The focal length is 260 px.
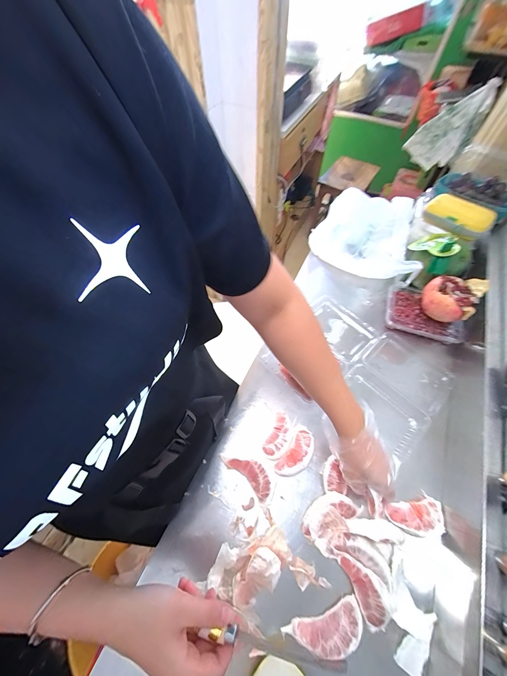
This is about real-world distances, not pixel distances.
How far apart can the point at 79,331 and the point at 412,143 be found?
1.836 metres

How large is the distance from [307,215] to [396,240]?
4.252 ft

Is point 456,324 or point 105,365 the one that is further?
point 456,324

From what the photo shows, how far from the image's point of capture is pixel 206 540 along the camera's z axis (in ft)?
1.679

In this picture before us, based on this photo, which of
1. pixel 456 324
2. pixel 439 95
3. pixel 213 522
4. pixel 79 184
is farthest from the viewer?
pixel 439 95

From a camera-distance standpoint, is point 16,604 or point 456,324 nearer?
point 16,604

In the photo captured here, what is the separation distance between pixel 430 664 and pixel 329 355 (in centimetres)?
44.7

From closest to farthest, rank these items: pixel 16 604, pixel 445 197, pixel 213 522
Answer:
pixel 16 604 → pixel 213 522 → pixel 445 197

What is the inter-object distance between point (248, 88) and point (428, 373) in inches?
40.61

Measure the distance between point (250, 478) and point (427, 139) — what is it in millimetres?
1737

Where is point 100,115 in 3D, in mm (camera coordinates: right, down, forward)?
(-75, -109, 126)

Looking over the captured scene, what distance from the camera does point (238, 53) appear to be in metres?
0.798

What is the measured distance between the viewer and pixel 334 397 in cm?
36.2

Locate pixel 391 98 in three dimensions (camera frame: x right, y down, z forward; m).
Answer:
(0.903, -1.562, 1.677)

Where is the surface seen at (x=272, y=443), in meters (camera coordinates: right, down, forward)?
(0.036, 0.200, 0.486)

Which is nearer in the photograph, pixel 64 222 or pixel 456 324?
pixel 64 222

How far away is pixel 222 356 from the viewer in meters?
0.515

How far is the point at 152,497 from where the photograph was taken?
13.11 inches

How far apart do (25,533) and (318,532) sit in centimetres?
40.8

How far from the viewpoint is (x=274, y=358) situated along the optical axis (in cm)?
59.3

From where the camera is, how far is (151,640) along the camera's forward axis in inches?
9.74

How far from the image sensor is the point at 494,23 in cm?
98.7

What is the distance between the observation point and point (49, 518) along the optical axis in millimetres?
181
